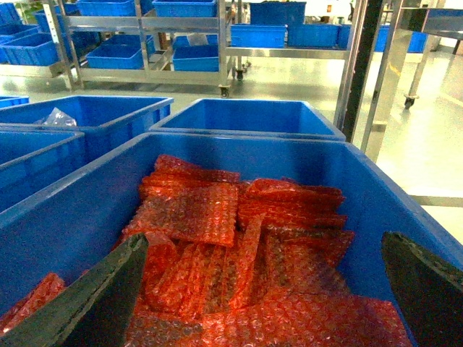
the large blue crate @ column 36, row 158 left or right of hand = left
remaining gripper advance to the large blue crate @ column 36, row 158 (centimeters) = 27.0
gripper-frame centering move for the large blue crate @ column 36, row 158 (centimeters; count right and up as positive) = -28.3, -10.1
